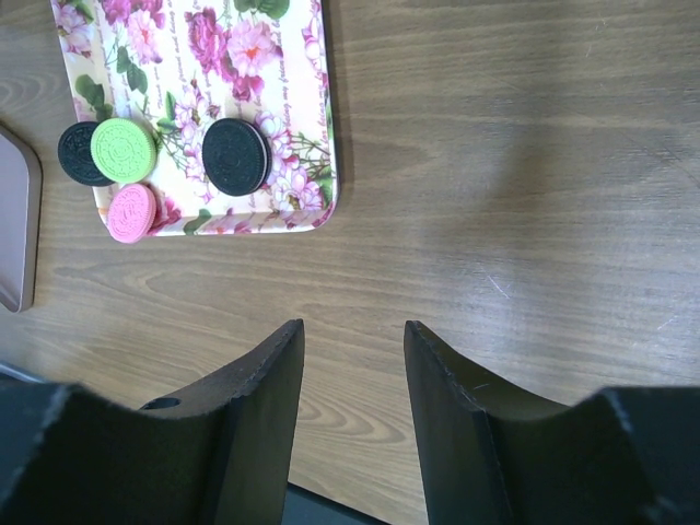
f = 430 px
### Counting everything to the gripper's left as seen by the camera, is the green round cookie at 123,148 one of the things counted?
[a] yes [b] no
[a]

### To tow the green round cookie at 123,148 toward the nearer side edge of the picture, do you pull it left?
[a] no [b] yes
[b]

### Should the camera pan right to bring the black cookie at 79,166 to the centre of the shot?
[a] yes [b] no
[b]

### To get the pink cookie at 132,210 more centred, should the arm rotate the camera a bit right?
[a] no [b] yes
[a]

